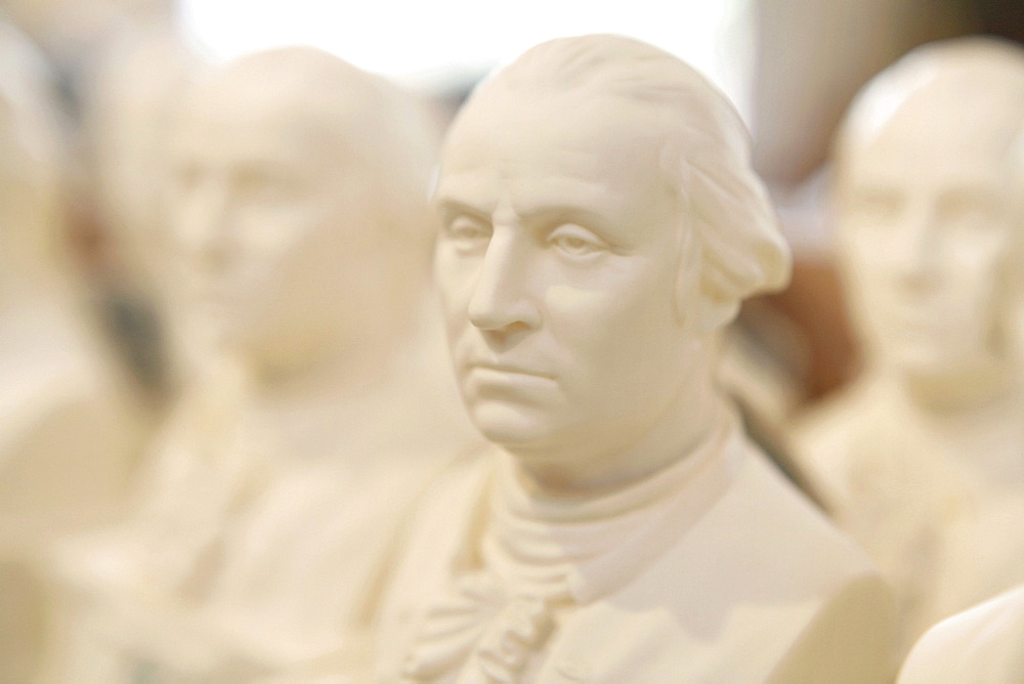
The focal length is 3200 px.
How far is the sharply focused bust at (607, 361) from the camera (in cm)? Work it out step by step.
Edge pixels: (635, 40), (635, 683)
Physical size: about 9.4 cm
Size in the image = 683 - 40 = 643 px
Depth = focal length * physical size / size in the image = 3200 * 9.4 / 643 = 46.8 cm
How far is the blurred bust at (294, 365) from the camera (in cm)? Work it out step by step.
Edge pixels: (350, 63), (191, 683)
Physical size: about 10.9 cm
Size in the image = sqrt((350 - 191)^2 + (683 - 63)^2) = 640 px
Depth = focal length * physical size / size in the image = 3200 * 10.9 / 640 = 54.5 cm
